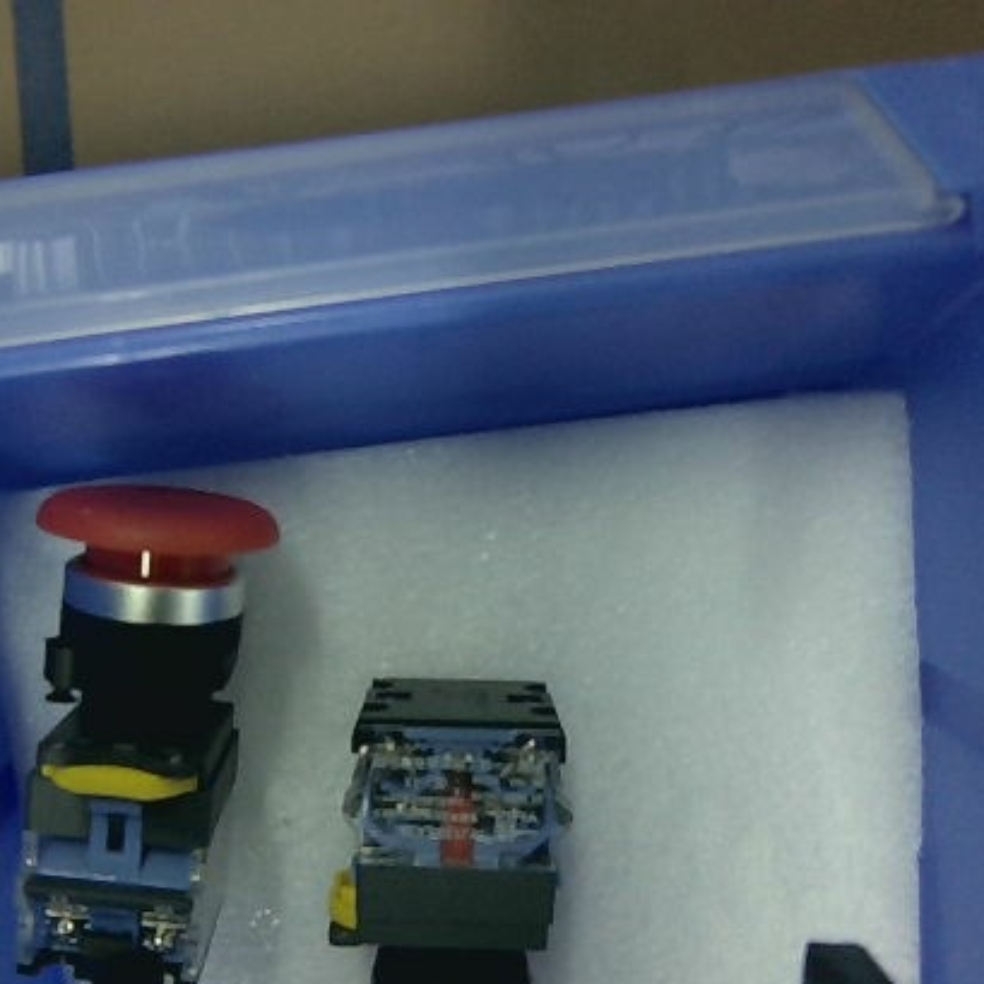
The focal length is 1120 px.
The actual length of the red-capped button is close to 0.04 metres.
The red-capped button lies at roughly 0.17 metres from the camera.
